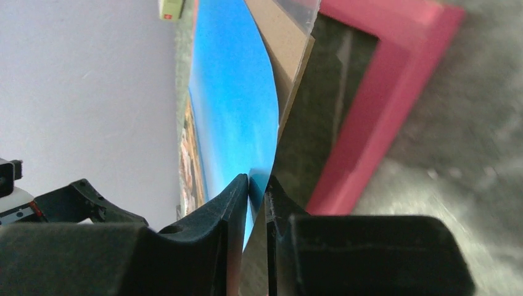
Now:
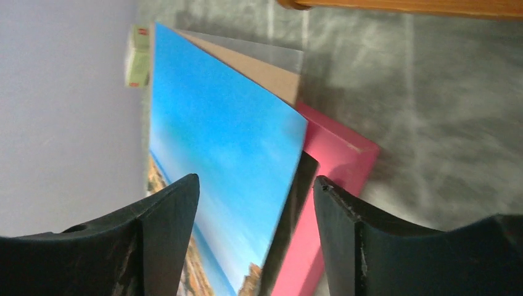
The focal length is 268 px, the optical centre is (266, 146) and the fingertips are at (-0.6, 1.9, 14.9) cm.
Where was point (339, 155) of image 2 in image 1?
[407, 25]
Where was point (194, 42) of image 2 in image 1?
out of view
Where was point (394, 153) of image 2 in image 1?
[487, 13]
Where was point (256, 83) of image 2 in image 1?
out of view
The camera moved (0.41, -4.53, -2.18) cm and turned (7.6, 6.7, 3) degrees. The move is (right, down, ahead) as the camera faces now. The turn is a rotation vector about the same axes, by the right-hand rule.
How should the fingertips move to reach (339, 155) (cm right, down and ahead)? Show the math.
Same point in image 1: (407, 25)
Lens distortion: small
Corrected for the turn = (407, 25) rotated by (-7.6, -6.7, -3) degrees = (359, 65)
Shift in y = 65 - 155 = -90 px
Pixels from centre = 65 - 146 = -81 px
Depth = (focal length * move down - pixels from centre * move ahead) / shift = (268 * (-4.53) - (-81) * (-2.18)) / (-90) = (-1214.04 - 176.58) / (-90) = -1390.62 / (-90) = 15.5 cm
Right of the camera = (x - centre x) * depth / focal length = (339 - 266) * 15.5 / 268 = 4.2 cm
Down from the camera = (y - centre y) * depth / focal length = (155 - 146) * 15.5 / 268 = 0.5 cm
From the fingertips = (right, down, depth) - fingertips = (4.2, 0.5, 15.5) - (-0.6, 1.9, 14.9) = (4.8, -1.4, 0.6) cm
Between the fingers? maybe
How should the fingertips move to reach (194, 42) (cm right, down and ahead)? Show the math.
Same point in image 1: out of view, so can't triangulate
Estimated depth ~ 27.0 cm
Right of the camera = (x - centre x) * depth / focal length = (194 - 266) * 27.0 / 268 = -7.3 cm
Down from the camera = (y - centre y) * depth / focal length = (42 - 146) * 27.0 / 268 = -10.5 cm
From the fingertips = (right, down, depth) - fingertips = (-7.3, -10.5, 27.0) - (-0.6, 1.9, 14.9) = (-6.7, -12.4, 12.1) cm
Between the fingers? no
